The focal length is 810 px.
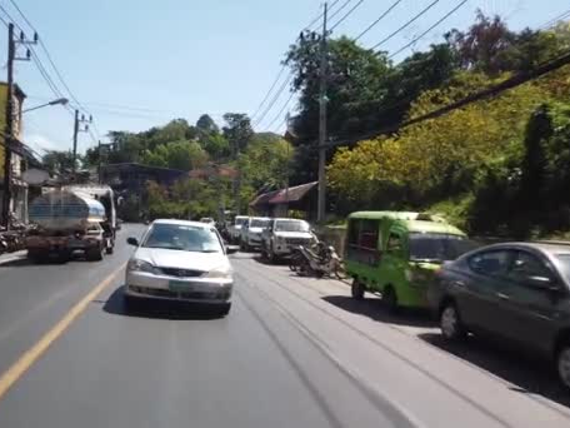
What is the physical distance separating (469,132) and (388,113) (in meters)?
19.8

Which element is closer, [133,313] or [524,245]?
[524,245]

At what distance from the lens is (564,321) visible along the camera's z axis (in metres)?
8.80

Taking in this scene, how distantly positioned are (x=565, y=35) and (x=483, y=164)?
11103 millimetres

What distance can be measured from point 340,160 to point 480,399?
102 ft

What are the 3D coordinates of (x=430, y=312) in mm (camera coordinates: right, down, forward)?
(2761, 1863, 15499)

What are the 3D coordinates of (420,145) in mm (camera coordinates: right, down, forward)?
(5308, -2670, 31973)

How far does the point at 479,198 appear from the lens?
75.4ft

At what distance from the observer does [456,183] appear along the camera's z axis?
29.4 metres

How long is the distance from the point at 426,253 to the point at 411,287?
0.84 meters

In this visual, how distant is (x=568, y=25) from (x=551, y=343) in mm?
27756

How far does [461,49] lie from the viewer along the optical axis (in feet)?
163

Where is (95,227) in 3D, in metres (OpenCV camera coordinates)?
(-6.49, 0.45, 27.49)

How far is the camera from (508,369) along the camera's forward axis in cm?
992

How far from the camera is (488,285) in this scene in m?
10.6

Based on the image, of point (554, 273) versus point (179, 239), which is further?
point (179, 239)

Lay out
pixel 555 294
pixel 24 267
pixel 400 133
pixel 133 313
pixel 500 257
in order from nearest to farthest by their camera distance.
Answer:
pixel 555 294 → pixel 500 257 → pixel 133 313 → pixel 24 267 → pixel 400 133

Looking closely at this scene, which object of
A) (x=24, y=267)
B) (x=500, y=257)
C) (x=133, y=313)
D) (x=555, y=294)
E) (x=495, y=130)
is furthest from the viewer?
(x=495, y=130)

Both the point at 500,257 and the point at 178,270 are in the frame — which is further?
the point at 178,270

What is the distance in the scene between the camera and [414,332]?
13.0 meters

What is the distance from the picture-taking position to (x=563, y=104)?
21.6 metres

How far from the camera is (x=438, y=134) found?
31089 mm

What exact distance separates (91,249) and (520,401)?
68.5ft
